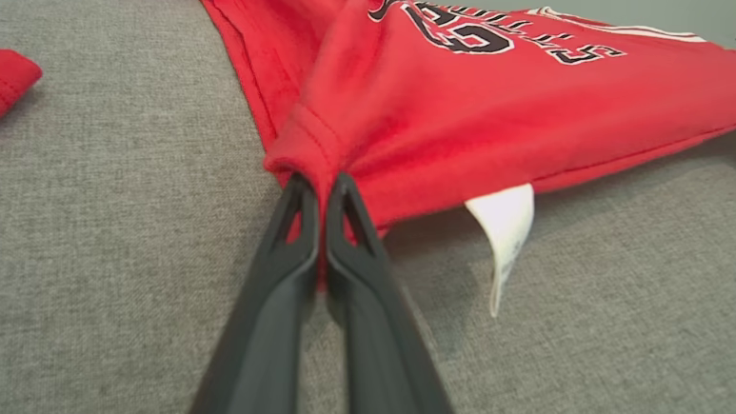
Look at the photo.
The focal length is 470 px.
Estimate how far from the lens pixel (611, 364) is.
[A] 6.2 inches
[B] 10.9 inches
[C] 3.5 inches
A

From the camera's viewpoint, is pixel (116, 354) closer in than pixel (577, 305)?
[A] Yes
[B] No
A

In terms of distance to the camera, which is greater: pixel (134, 48) or pixel (149, 218)?
[A] pixel (134, 48)
[B] pixel (149, 218)
A

Depth to pixel (125, 274), please.
[A] 15.9 inches
[B] 4.7 inches
[C] 2.5 inches
[D] 8.6 inches
B

For this image, is pixel (77, 273) less than 7 inches away from the camera?
[A] No
[B] Yes
B

